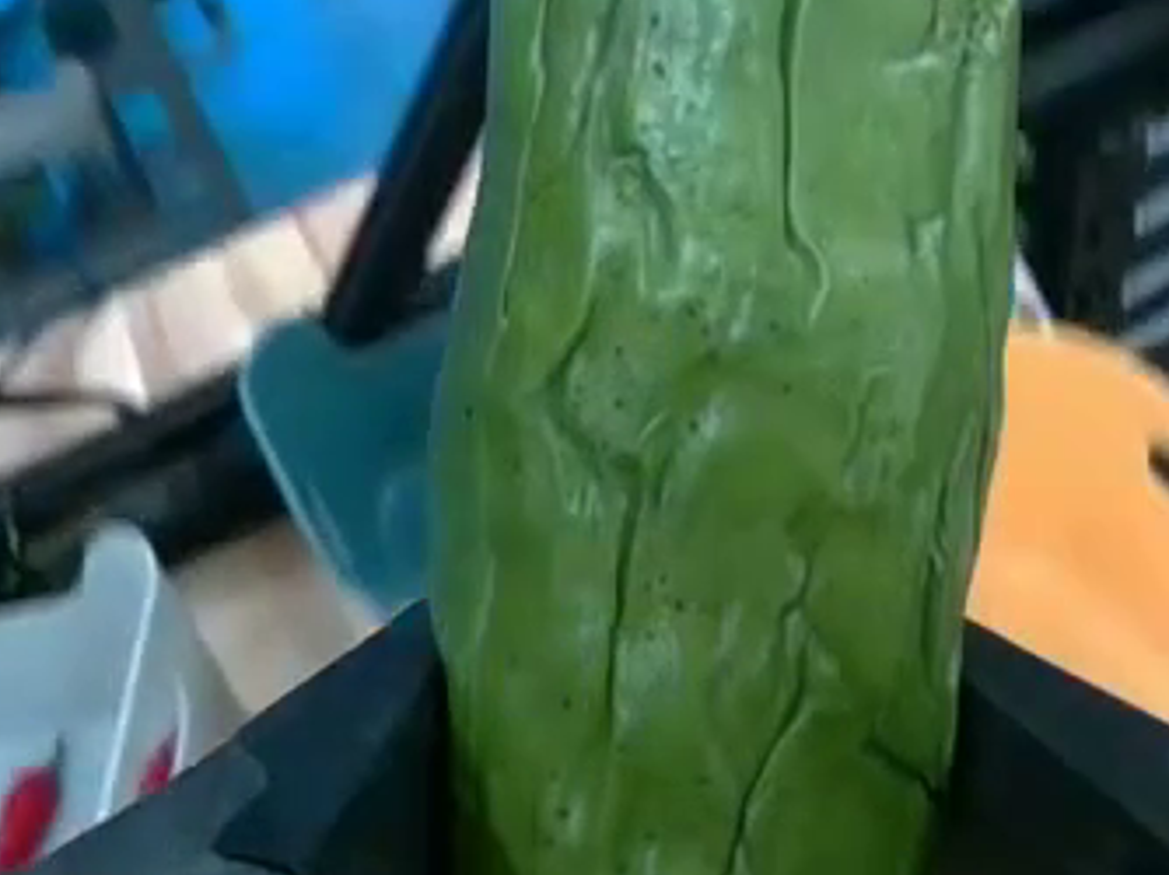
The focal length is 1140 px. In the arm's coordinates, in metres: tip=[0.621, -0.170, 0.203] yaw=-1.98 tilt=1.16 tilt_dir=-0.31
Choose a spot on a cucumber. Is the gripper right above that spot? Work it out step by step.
Cucumber: at (719, 414)
Going straight down, the gripper lands at: (676, 654)
Offset right in the picture ~ 0.009 m
Offset up in the picture ~ -0.010 m, after correcting for the viewing angle (in raw pixels, the point is above the landing spot)
Picture right, in the arm's axes = (cos(yaw), sin(yaw)) = (cos(-1.98), sin(-1.98)) = (-0.398, -0.917)
Picture up, in the arm's axes = (-sin(yaw), cos(yaw)) = (0.917, -0.398)
Move = offset right * picture right + offset up * picture up = 0.009 * (-0.398, -0.917) + (-0.010) * (0.917, -0.398) = (-0.013, -0.004) m
Target = tip + move = (0.621, -0.170) + (-0.013, -0.004) = (0.608, -0.174) m
Length of the move = sqrt((-0.013)**2 + (-0.004)**2) = 0.014 m
Lined up (within 0.02 m)? 0.014 < 0.02, so yes
